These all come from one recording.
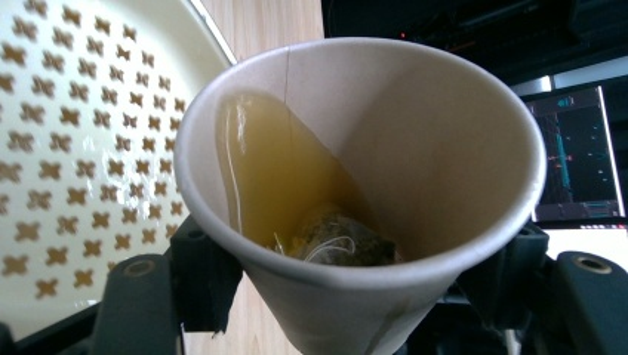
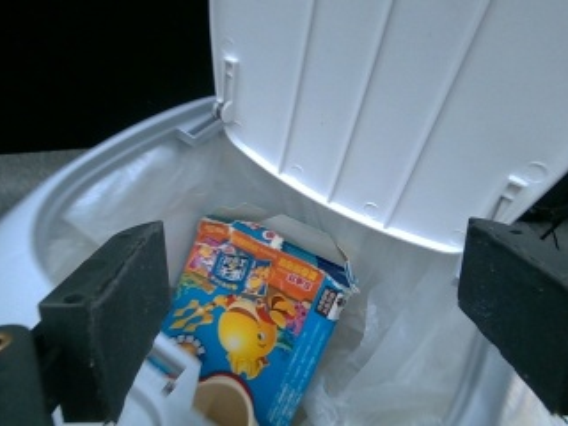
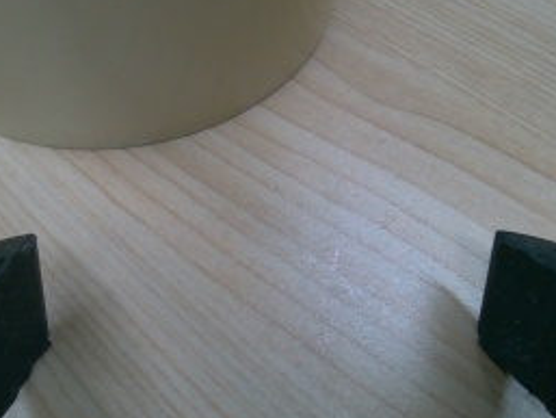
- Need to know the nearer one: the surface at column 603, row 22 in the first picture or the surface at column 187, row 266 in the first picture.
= surface at column 187, row 266 in the first picture
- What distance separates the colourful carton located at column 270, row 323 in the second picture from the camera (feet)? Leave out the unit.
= 0.9
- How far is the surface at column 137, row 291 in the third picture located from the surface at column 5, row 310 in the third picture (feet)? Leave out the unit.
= 0.1
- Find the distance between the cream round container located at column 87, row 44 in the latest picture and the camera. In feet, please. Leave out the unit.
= 0.3
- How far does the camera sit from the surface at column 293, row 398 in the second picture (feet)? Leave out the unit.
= 0.8
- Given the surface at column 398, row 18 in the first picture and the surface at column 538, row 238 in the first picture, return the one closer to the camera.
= surface at column 538, row 238 in the first picture
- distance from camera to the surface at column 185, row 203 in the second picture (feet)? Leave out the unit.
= 0.8
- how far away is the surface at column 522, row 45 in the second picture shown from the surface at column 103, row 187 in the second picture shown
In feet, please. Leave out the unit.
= 0.6
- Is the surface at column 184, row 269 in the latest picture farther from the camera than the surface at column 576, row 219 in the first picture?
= no
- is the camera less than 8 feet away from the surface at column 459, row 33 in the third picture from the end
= yes
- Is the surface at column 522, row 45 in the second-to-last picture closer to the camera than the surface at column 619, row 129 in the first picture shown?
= yes
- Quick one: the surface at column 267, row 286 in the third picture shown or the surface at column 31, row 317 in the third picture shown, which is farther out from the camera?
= surface at column 267, row 286 in the third picture shown
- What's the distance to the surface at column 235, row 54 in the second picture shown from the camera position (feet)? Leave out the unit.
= 0.6
